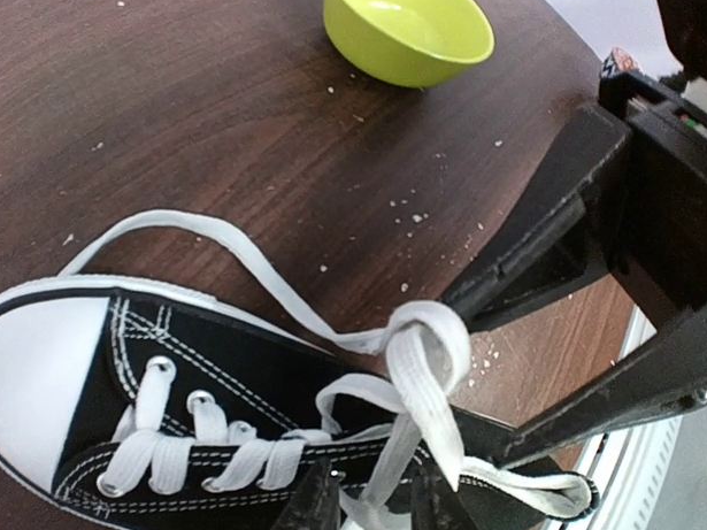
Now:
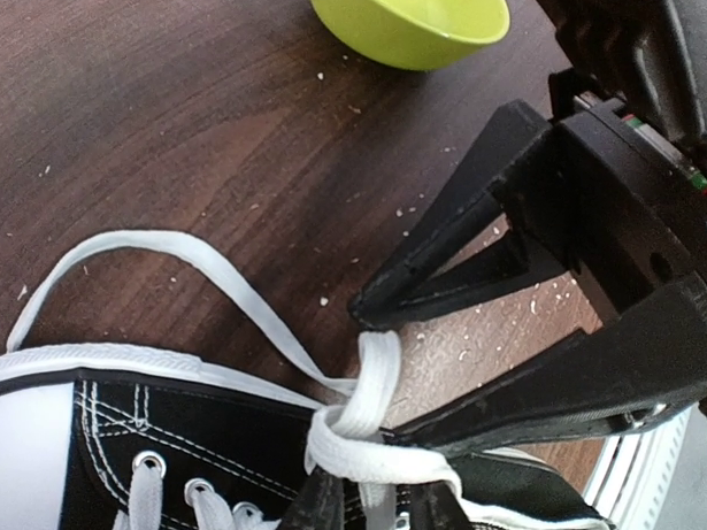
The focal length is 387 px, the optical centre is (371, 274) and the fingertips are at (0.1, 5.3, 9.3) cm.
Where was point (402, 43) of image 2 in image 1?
[401, 64]
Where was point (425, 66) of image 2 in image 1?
[421, 84]
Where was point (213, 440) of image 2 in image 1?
[221, 359]
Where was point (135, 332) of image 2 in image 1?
[162, 278]
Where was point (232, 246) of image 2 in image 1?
[250, 217]
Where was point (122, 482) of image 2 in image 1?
[135, 376]
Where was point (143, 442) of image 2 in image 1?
[159, 348]
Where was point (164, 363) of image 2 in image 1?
[186, 294]
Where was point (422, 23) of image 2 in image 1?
[413, 45]
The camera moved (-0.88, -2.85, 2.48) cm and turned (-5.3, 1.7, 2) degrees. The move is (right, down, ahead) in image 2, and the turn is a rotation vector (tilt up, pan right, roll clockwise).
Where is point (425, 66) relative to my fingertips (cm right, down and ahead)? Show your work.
Match in image 1: (421, 84)
Lens distortion: significant, but it mostly cancels in the depth
With the camera's turn undone = (421, 84) rotated by (5.3, -1.7, -2) degrees = (404, 36)
Shift in y = 36 - 66 = -30 px
Pixels from centre = 36 - 274 = -238 px
Depth = (focal length * move down - pixels from centre * move ahead) / shift = (387 * (-2.85) - (-238) * 2.48) / (-30) = (-1102.95 - (-590.24)) / (-30) = -512.71 / (-30) = 17.1 cm
Right of the camera ~ 2.6 cm
Down from the camera ~ -10.3 cm
Offset = (right, down, depth) - fingertips = (2.6, -10.3, 17.1) - (0.1, 5.3, 9.3) = (2.5, -15.6, 7.8) cm
Is that point where the fingertips would close? no
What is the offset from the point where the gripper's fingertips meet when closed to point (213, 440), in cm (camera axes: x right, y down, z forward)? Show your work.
Match in image 1: (221, 359)
Lens distortion: too large to triangulate
Depth by eye ~ 9.6 cm
Right of the camera ~ -4.5 cm
Down from the camera ~ 4.7 cm
Offset = (right, down, depth) - fingertips = (-4.5, 4.7, 9.6) - (0.1, 5.3, 9.3) = (-4.6, -0.6, 0.3) cm
Is that point where the fingertips would close? maybe
